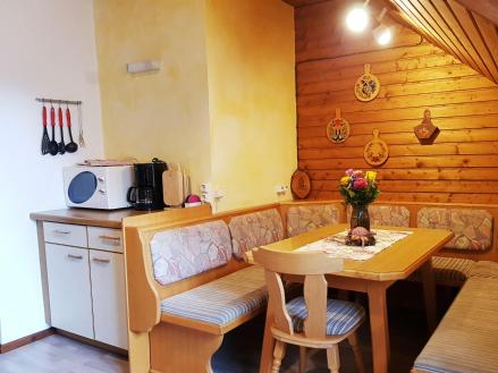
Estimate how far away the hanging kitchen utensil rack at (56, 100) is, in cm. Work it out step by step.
Opposite edges: (35, 99), (82, 103)
Actual size ≈ 34.1 cm
Apparent size = √((82 - 35)² + (103 - 99)²) = 47 px
Focal length ≈ 430 px
Depth = focal length × actual size / apparent size = 430 × 34.1 / 47 = 312.0 cm
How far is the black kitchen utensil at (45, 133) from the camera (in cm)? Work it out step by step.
Opposite edges: (45, 106), (43, 155)
Actual size ≈ 35.1 cm
Apparent size = √((45 - 43)² + (155 - 106)²) = 49 px
Depth = focal length × actual size / apparent size = 430 × 35.1 / 49 = 308.0 cm
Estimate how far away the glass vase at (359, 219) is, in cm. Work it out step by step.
Opposite edges: (366, 206), (366, 229)
Actual size ≈ 13.5 cm
Apparent size = 229 - 206 = 23 px
Depth = focal length × actual size / apparent size = 430 × 13.5 / 23 = 252.4 cm
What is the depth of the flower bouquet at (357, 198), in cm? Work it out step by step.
Opposite edges: (358, 169), (358, 226)
Actual size ≈ 32.9 cm
Apparent size = 226 - 169 = 57 px
Depth = focal length × actual size / apparent size = 430 × 32.9 / 57 = 248.2 cm
